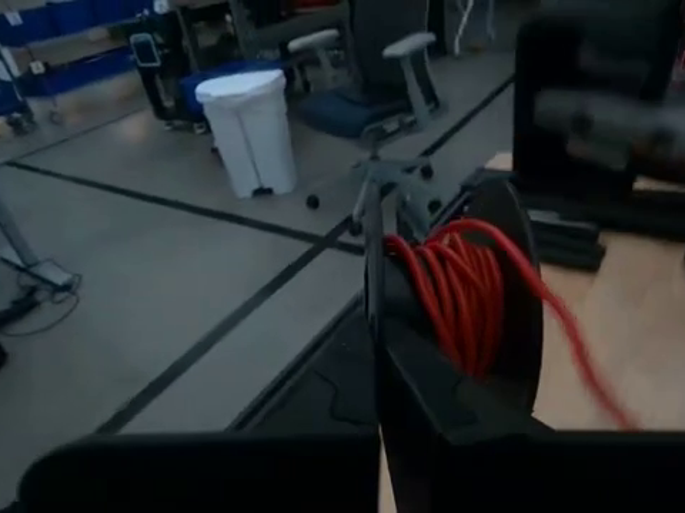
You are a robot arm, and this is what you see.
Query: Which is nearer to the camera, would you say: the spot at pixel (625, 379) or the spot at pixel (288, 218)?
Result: The spot at pixel (625, 379).
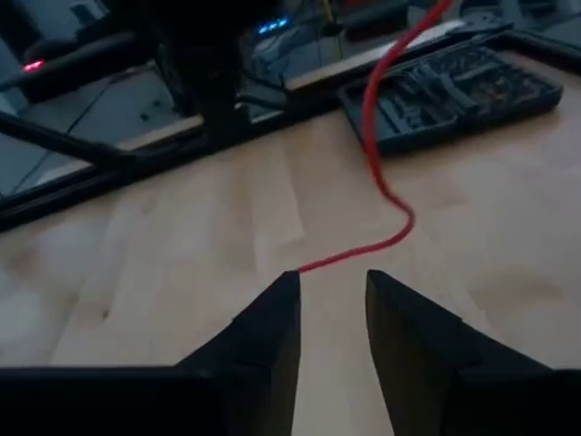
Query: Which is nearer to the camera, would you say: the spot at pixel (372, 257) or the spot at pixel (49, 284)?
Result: The spot at pixel (372, 257).
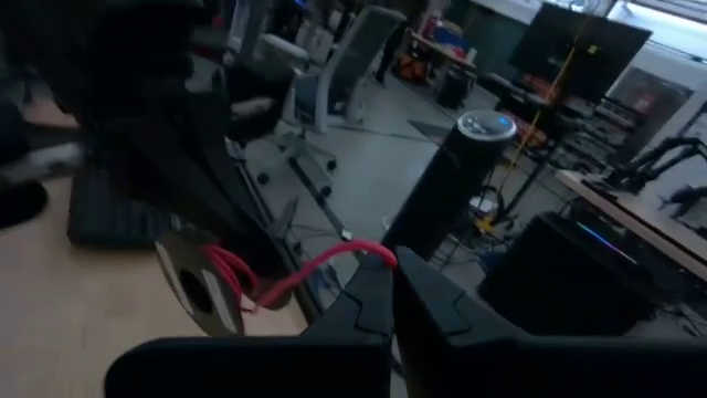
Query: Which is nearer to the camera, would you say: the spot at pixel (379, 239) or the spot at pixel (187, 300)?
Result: The spot at pixel (187, 300).
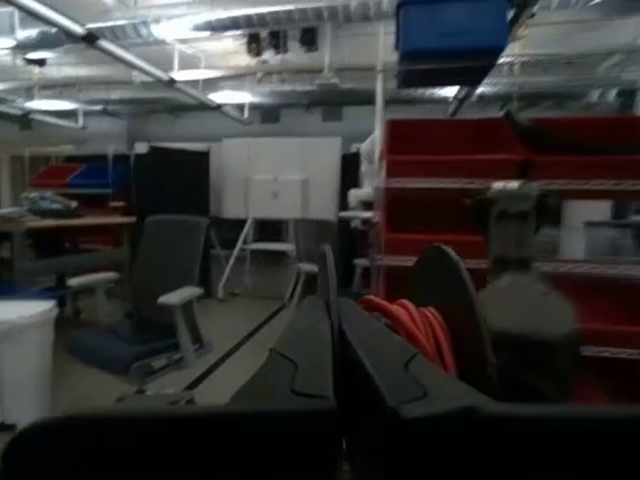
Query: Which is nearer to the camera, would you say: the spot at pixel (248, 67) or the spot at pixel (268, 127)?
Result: The spot at pixel (248, 67).
